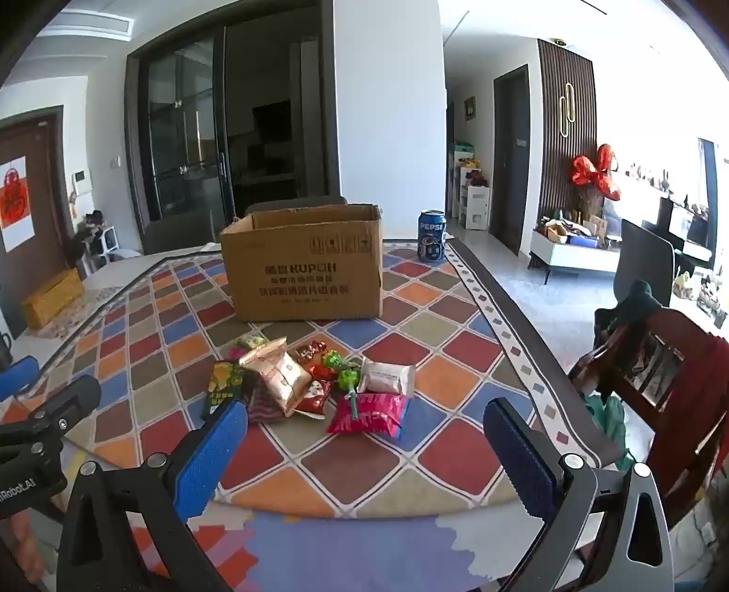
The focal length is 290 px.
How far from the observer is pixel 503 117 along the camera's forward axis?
8.838ft

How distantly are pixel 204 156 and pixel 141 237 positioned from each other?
0.788 m

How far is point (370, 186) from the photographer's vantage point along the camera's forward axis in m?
1.526

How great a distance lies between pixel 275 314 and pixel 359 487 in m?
0.294

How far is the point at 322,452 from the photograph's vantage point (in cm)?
23.6

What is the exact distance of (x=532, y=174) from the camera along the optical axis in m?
2.211

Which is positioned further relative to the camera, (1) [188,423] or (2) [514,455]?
(1) [188,423]

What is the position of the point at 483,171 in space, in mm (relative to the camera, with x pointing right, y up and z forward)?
(1593, 1700, 3410)

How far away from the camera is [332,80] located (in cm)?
123.2

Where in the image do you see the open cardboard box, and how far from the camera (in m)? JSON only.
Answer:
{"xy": [305, 272], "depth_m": 0.393}

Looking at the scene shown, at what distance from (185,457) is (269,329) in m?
0.371

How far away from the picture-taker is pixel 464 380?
0.313 meters

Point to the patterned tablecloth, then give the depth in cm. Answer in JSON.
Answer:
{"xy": [431, 463], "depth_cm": 21.6}

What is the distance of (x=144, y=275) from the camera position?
695 mm

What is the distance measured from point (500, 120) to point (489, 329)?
352.3 centimetres

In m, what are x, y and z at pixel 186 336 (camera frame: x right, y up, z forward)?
(-0.296, -0.062, 0.410)

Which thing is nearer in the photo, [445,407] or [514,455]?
[514,455]

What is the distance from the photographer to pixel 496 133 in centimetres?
284.5
